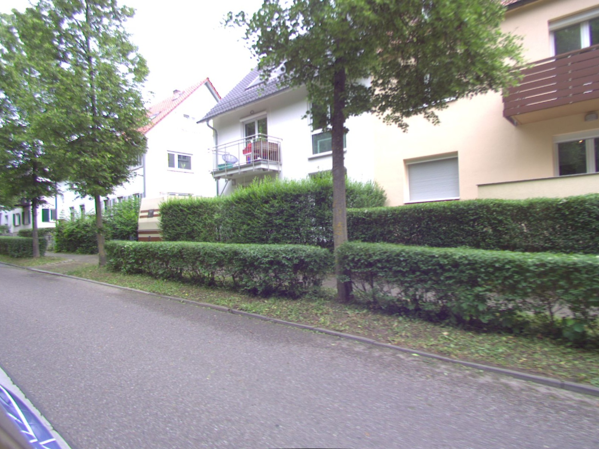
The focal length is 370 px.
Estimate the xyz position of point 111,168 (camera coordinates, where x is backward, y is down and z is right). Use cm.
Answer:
(-1255, -178, -619)

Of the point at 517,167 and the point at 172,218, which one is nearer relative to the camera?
the point at 517,167

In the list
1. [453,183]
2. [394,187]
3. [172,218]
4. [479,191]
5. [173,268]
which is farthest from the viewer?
[172,218]

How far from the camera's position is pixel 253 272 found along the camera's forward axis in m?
7.73

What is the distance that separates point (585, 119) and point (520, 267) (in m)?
7.07

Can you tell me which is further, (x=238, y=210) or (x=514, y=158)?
(x=238, y=210)

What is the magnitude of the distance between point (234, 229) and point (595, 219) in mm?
10022

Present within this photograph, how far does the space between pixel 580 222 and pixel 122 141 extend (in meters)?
12.3

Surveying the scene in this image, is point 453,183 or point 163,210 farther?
point 163,210

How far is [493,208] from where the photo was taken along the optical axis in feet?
24.6

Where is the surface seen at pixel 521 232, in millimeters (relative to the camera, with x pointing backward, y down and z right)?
(-7124, 145, 4330)

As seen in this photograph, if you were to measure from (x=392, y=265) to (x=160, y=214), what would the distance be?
13386mm

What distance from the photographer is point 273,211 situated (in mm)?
11690

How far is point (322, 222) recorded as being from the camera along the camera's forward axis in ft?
34.5

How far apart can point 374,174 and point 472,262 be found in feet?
27.6

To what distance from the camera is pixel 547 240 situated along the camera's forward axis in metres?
6.84

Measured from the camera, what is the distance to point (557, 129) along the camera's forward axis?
910 cm

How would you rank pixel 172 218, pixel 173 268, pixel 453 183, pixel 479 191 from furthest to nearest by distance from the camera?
pixel 172 218 > pixel 453 183 > pixel 173 268 > pixel 479 191

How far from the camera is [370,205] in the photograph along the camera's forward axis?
11687 millimetres

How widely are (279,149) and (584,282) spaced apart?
42.3ft

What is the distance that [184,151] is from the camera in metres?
25.8

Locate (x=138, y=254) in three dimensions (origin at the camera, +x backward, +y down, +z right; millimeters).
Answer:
(-10534, 823, -4464)

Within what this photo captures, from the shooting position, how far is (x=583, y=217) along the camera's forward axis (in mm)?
6384
